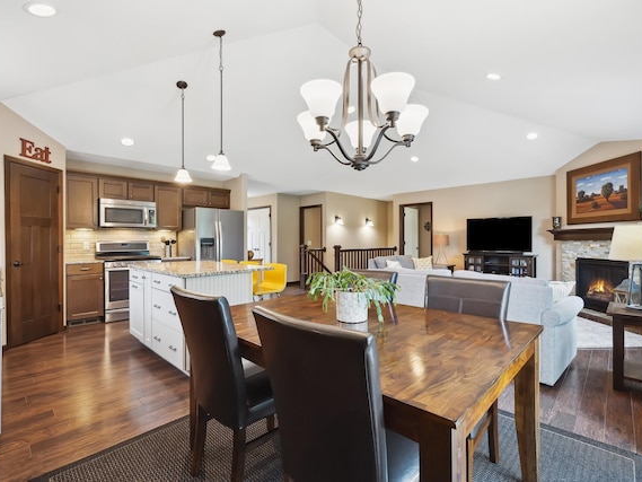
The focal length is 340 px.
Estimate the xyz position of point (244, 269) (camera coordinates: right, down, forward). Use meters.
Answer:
(-0.74, 0.27, 3.30)

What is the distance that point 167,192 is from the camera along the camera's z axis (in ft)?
19.1

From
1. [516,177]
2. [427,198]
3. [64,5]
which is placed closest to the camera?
[64,5]

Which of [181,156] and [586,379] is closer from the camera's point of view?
[586,379]

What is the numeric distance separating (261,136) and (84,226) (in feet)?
9.42

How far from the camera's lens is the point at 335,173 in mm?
6842

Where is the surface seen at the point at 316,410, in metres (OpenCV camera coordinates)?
(-0.01, 0.50, 1.01)

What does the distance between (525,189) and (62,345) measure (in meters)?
7.76

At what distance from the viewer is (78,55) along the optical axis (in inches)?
104

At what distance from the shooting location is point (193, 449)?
179cm

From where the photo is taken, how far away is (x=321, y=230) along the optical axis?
8.67 m

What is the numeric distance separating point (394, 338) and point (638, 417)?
211cm

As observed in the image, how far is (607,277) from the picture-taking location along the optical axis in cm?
498

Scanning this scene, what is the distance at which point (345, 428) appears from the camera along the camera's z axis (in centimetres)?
95

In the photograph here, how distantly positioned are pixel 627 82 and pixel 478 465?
128 inches

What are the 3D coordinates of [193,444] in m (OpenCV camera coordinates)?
(-0.69, 1.10, 1.86)

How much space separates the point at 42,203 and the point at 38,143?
70 centimetres

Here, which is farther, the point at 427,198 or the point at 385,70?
the point at 427,198

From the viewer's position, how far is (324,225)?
27.1 feet

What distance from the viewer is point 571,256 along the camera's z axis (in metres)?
5.55

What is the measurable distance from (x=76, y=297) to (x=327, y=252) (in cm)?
503

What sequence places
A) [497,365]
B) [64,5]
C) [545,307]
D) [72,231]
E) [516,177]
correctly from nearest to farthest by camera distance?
[497,365] < [64,5] < [545,307] < [72,231] < [516,177]

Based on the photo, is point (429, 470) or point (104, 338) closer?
point (429, 470)
